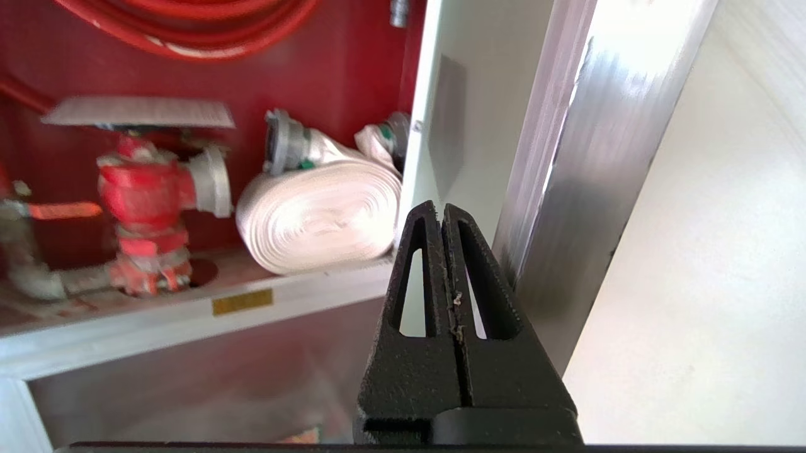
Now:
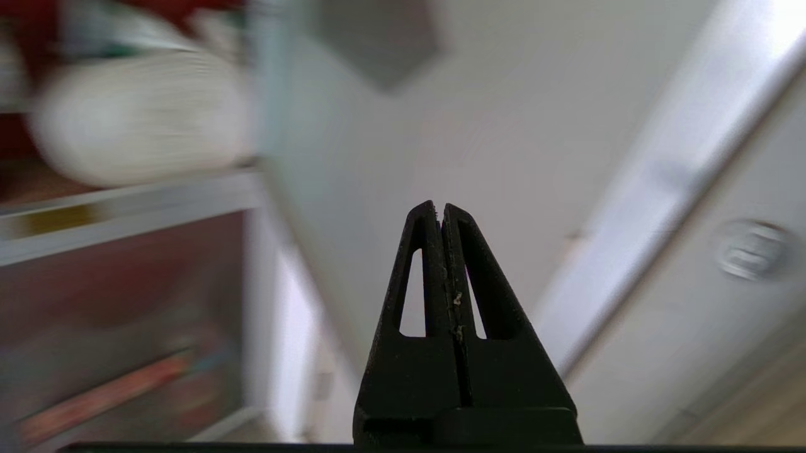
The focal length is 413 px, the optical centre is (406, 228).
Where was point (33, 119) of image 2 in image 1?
[236, 218]
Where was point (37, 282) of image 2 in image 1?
[217, 353]
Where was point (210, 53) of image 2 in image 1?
[369, 163]
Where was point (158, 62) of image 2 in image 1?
[328, 172]
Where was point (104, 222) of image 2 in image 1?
[270, 306]
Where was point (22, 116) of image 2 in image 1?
[228, 217]
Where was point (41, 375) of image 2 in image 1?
[205, 437]
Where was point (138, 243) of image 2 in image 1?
[293, 324]
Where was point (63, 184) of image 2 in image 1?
[245, 271]
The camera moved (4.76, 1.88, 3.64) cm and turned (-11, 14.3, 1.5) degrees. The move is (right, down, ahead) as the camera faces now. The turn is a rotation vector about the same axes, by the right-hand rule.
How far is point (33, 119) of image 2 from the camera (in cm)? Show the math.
Match in image 1: (236, 218)
Lens distortion: small
Without the rotation = (236, 218) rotated by (11, -14.3, -1.5) degrees = (90, 136)
Parallax in x = 90 - 33 = 57 px
Pixels from centre = 90 - 406 = -316 px
Depth = (focal length * move right - pixels from centre * move ahead) / parallax = (413 * 4.76 - (-316) * 3.64) / 57 = (1965.88 - (-1150.24)) / 57 = 3116.12 / 57 = 54.7 cm
